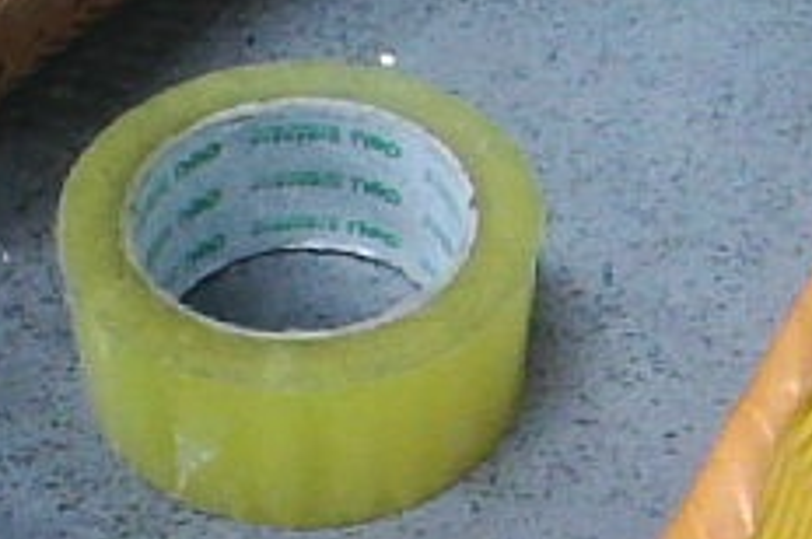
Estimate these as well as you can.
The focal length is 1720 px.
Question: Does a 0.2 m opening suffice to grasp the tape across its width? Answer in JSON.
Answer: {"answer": true}

